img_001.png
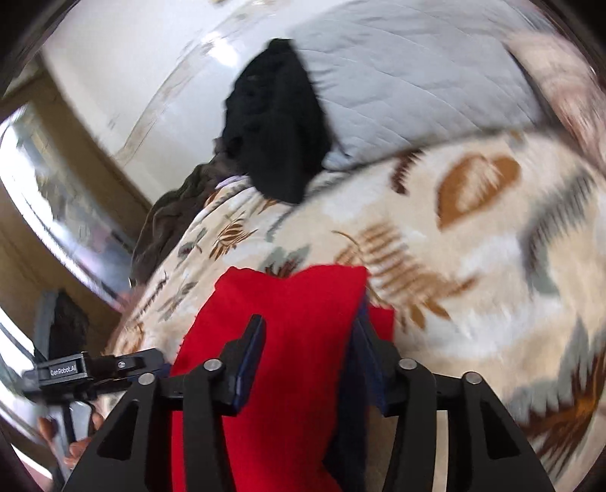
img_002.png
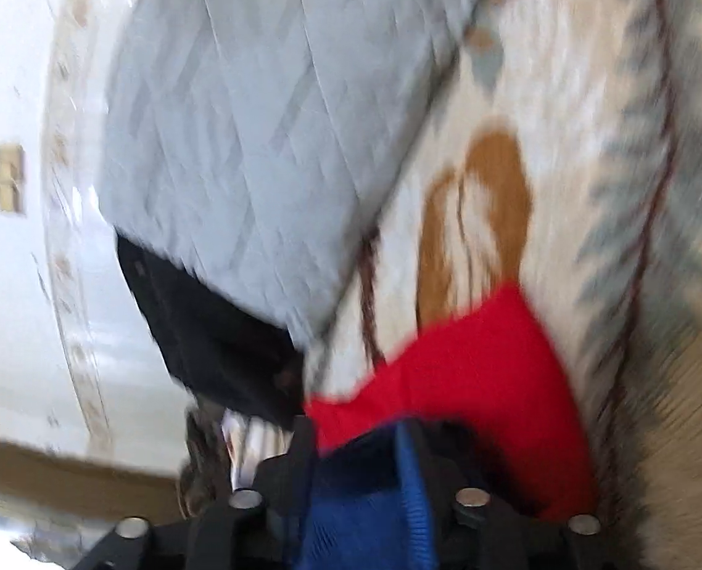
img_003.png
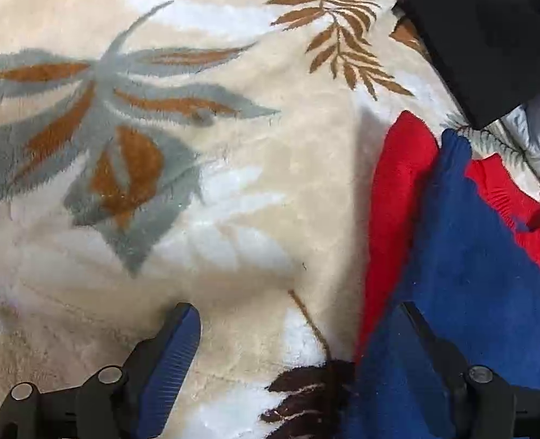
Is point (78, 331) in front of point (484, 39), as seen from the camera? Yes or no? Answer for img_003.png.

yes

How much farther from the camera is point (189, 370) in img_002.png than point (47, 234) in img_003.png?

33.5 cm

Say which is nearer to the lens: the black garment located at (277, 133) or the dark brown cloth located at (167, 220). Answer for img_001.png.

the black garment

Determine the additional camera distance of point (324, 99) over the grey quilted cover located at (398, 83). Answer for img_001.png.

around 6.9 cm

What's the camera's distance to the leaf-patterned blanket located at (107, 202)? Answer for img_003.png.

around 11.3 cm

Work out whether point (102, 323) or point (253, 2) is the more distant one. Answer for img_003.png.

point (253, 2)

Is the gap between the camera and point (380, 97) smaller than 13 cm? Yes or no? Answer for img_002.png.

no

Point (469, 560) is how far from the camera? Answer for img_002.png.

around 5.9 cm

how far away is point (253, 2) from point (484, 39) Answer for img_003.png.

around 22.9 cm

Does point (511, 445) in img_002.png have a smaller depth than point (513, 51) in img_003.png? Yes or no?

yes

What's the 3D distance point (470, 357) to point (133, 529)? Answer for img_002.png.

around 13.8 cm

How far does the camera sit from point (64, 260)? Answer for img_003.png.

around 9.8 cm

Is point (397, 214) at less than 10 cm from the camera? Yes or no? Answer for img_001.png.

no

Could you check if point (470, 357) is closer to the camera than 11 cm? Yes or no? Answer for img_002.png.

no

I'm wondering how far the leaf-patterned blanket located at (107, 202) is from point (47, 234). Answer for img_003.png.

around 2.6 cm

